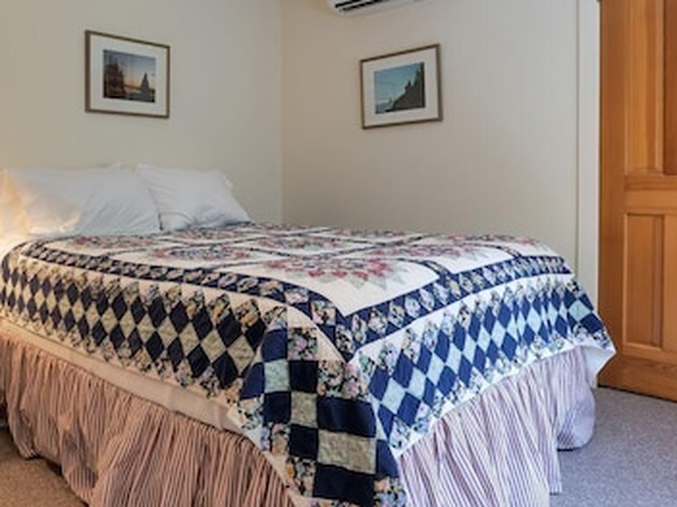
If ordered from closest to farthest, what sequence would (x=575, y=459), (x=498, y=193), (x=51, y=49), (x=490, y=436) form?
(x=490, y=436), (x=575, y=459), (x=51, y=49), (x=498, y=193)

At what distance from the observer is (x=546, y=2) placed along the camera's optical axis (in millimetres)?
2936

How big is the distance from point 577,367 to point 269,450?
1453 millimetres

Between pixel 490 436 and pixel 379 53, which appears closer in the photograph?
pixel 490 436

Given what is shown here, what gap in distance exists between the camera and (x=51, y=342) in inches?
75.7

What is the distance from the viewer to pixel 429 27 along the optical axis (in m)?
3.30

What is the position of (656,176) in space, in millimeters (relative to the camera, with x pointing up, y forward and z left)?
(355, 2792, -1370)

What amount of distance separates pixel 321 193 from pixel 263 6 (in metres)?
1.31

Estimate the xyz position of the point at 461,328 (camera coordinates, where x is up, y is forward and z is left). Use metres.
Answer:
(-0.19, 1.62, -0.31)

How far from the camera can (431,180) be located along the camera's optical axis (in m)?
3.41

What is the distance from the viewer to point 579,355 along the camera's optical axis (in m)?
2.34

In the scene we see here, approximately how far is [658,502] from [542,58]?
1956 millimetres

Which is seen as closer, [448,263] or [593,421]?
[448,263]

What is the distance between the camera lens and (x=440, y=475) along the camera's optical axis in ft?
4.81

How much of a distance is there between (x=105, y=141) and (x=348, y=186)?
4.98ft

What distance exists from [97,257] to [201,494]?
2.78 ft

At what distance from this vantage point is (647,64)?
2.75 meters

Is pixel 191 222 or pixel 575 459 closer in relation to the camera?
pixel 575 459

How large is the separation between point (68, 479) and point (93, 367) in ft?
1.18

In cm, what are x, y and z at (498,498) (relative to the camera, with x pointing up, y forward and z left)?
(-57, 156, -37)

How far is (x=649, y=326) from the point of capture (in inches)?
114

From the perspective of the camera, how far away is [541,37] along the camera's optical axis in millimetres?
2973

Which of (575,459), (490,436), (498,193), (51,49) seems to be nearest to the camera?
(490,436)
